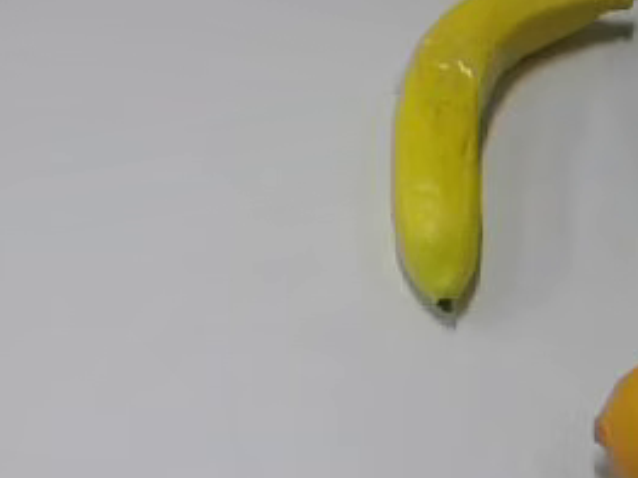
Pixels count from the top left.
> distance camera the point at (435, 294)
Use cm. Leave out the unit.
40.0
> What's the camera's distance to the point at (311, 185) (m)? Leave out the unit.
0.454
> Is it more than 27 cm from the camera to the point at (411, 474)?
Yes.
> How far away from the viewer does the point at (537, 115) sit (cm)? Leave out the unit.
47.3
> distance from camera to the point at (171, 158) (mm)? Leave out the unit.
466
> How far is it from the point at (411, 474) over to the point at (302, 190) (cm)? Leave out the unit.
12.8
